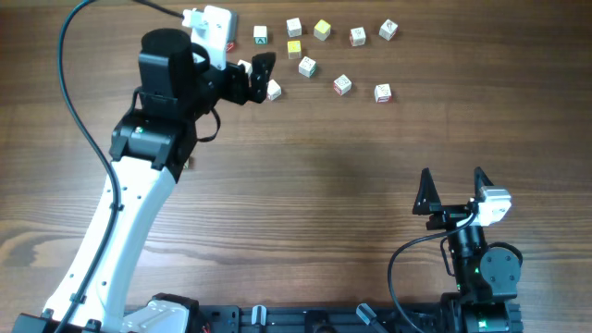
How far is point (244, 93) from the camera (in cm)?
60.2
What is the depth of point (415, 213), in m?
0.72
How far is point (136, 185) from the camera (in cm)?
45.3
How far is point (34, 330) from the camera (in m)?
0.39
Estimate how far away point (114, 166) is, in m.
0.46
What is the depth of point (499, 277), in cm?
58.0
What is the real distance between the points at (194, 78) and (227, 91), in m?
0.09
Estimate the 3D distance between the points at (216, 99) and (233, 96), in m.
0.04
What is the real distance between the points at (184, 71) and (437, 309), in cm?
56.3
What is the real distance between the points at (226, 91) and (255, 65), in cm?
5.6
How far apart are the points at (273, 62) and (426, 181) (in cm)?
32.1
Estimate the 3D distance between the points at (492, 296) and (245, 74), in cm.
45.5
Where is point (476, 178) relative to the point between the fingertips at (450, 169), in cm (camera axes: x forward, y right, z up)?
0.6, 4.8, -1.6
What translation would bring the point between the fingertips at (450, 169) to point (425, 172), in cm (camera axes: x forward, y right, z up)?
-1.6, -5.0, -0.5
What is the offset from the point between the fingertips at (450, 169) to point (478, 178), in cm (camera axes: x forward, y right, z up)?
0.6, 5.1, -1.6
